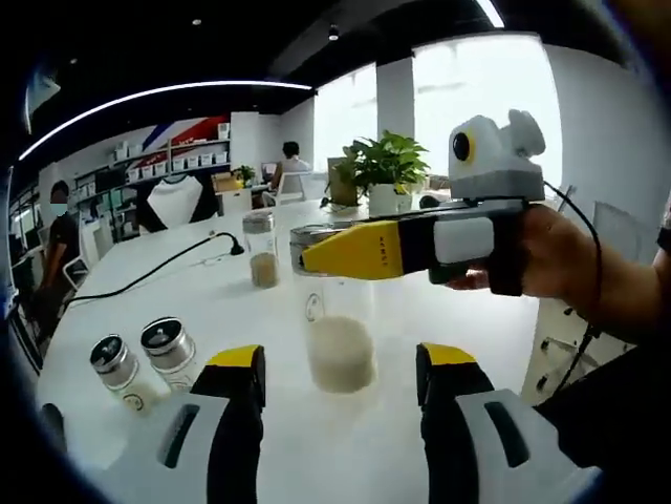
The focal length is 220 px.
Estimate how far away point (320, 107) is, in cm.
424.9
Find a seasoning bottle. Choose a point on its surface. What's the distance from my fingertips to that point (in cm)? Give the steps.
Where the fingertips would meet: at (338, 335), depth ~ 12.4 cm
Seasoning bottle: at (257, 223), depth ~ 33.7 cm
Forward = object depth - fingertip depth = 33.7 - 12.4 = 21.3 cm
Right of the fingertips ~ -13.5 cm
Down from the fingertips ~ -9.5 cm
Total distance = sqrt(forward**2 + right**2 + down**2) = sqrt(21.3**2 + (-13.5)**2 + (-9.5)**2) = 26.9 cm
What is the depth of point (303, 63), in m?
2.676
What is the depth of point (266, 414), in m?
0.156
